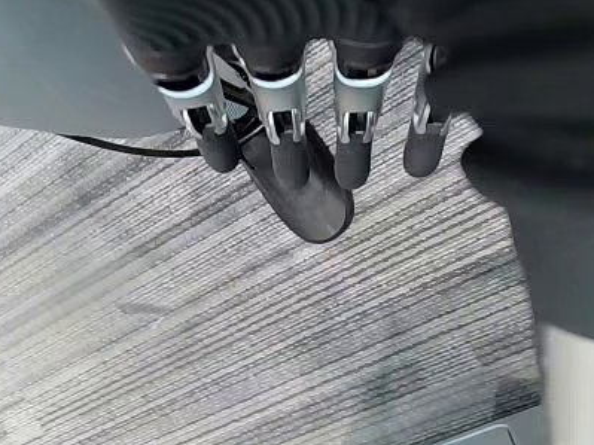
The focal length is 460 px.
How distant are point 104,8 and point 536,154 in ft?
0.194

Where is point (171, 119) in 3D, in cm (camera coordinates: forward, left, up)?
(28.5, 7.2, 5.8)

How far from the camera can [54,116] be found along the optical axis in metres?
0.187

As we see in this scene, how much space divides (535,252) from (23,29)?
0.152m

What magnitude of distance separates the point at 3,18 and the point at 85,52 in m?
0.023

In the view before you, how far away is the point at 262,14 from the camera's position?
0.237 ft

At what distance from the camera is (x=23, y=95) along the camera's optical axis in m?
0.170

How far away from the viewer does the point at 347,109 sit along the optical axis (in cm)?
16.1

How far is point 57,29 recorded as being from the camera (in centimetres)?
15.1

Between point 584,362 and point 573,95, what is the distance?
4.5 centimetres

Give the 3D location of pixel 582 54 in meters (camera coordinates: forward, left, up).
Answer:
(0.046, -0.028, 0.016)

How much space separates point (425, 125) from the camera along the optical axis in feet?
0.581

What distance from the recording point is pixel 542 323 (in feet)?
0.229

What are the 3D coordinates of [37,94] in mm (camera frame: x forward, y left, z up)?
(171, 88, 43)

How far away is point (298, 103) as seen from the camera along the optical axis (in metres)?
0.144

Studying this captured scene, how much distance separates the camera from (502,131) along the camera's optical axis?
0.186 feet

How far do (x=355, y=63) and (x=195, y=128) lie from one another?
48 mm
